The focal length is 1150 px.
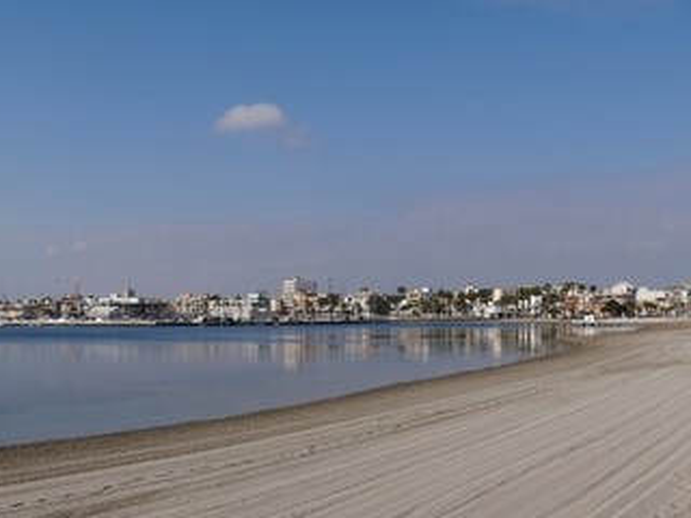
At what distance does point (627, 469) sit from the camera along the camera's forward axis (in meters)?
13.0

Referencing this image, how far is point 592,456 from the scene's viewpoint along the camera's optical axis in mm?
14345

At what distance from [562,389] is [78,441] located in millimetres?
12370

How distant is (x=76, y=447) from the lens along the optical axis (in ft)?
71.3

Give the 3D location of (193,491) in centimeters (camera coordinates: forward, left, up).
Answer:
(1403, 178, -276)

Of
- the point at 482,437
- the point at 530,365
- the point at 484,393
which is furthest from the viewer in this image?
the point at 530,365

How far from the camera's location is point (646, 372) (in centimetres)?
3616

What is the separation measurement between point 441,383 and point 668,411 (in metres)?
17.8

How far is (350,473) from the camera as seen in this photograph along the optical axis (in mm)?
14316

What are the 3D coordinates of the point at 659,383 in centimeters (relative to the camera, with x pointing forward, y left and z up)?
(2927, -816, -324)

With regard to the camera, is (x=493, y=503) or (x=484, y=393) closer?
(x=493, y=503)

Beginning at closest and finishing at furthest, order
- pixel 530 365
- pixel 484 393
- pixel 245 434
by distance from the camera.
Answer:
pixel 245 434 → pixel 484 393 → pixel 530 365

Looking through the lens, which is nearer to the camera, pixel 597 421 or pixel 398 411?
pixel 597 421

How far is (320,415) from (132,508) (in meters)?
13.4

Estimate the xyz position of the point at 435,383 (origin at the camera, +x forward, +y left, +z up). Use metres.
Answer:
(38.18, -2.99, -4.13)

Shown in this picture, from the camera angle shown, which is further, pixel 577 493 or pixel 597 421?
pixel 597 421

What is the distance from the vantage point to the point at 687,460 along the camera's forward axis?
13.3m

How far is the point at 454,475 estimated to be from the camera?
13415 millimetres

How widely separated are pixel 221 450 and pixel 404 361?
42095 mm

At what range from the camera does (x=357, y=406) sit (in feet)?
93.3

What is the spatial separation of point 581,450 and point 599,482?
2973 millimetres

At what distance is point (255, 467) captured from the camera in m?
16.0

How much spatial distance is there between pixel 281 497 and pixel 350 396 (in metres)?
21.2
